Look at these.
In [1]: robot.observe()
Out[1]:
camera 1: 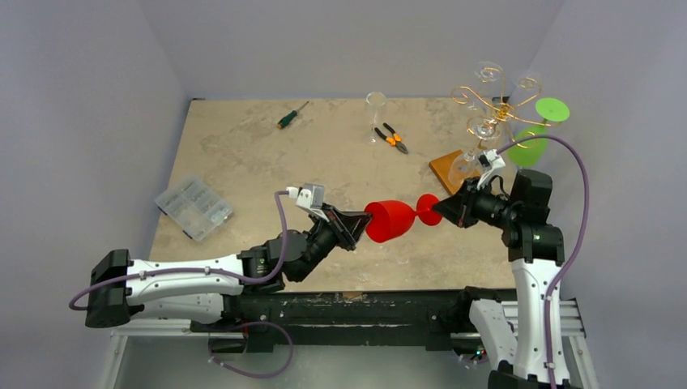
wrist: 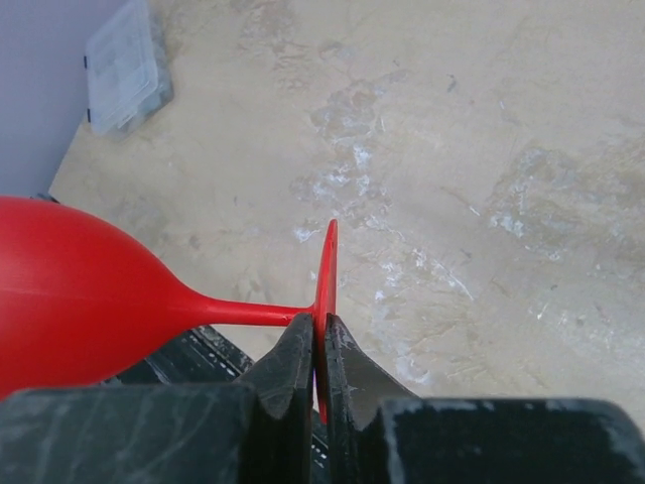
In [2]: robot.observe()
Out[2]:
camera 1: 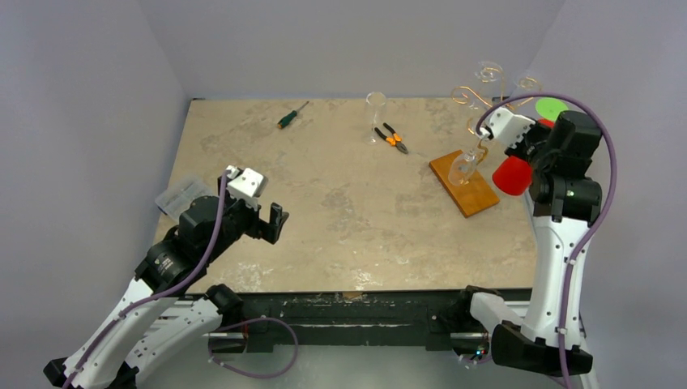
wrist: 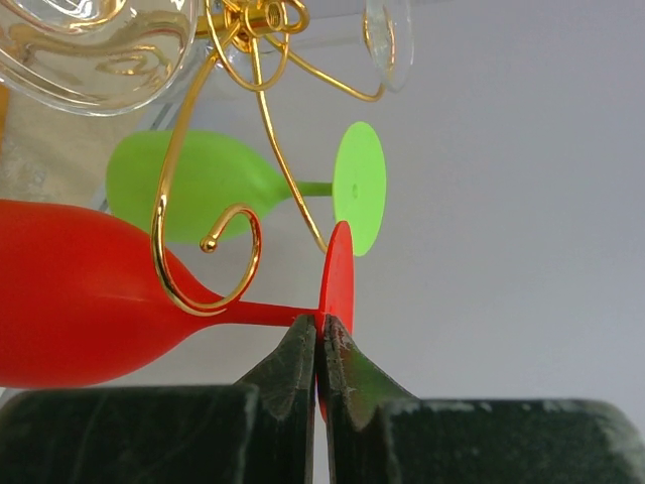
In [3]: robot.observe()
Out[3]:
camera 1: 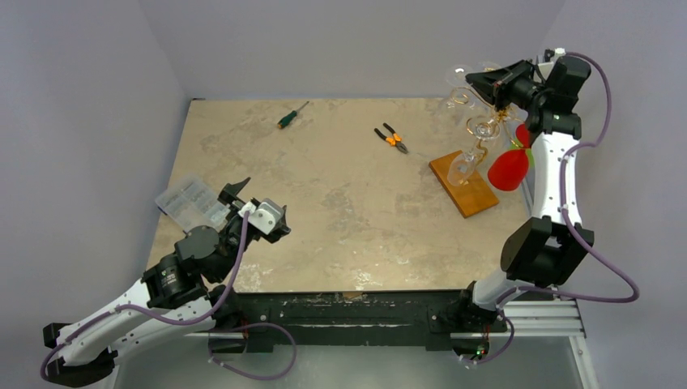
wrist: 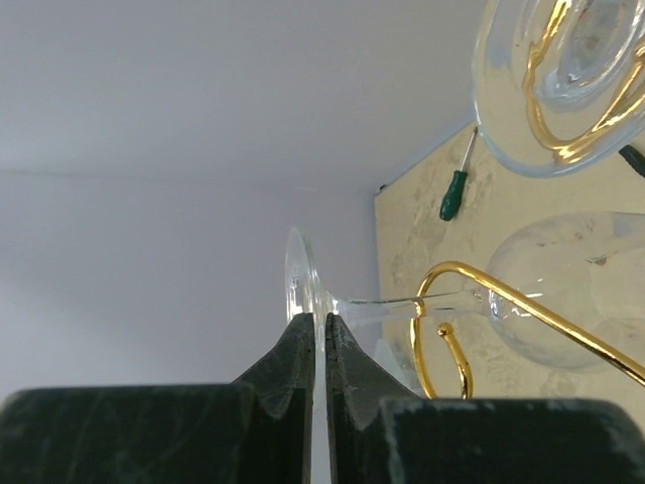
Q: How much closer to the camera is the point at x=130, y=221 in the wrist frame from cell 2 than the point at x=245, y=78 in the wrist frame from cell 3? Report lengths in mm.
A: 313 mm
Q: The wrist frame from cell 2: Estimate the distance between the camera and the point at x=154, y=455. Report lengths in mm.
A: about 30 mm
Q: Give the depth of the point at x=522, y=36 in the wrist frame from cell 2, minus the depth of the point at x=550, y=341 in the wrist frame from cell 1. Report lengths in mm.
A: 140 mm
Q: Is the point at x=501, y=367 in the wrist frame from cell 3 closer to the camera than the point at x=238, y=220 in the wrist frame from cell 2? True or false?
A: false
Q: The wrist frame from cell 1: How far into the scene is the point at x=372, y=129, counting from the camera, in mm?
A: about 450 mm
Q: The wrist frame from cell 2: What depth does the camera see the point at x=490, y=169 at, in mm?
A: about 398 mm
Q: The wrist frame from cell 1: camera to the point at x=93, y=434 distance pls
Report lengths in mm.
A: about 31 mm
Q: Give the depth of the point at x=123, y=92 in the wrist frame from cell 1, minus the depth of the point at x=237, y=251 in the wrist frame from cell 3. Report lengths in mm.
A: -355 mm
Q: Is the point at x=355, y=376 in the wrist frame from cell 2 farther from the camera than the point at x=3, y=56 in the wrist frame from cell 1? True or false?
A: false
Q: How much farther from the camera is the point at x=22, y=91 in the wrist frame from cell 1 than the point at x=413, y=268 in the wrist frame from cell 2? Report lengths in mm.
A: 334 mm
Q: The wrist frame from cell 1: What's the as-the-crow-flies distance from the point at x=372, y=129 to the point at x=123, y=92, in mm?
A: about 410 mm
